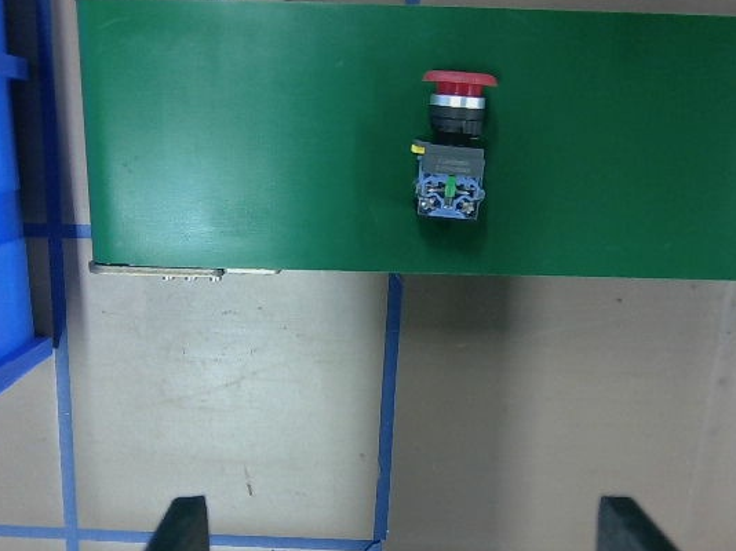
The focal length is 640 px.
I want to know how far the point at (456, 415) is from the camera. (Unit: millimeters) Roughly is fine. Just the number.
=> 474
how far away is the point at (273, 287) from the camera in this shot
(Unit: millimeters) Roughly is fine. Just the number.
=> 452
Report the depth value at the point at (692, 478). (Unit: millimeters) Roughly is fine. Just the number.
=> 488
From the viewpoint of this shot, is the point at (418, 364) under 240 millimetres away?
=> No.
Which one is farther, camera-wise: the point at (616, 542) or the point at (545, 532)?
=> point at (545, 532)
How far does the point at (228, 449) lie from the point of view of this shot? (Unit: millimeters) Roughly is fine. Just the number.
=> 477
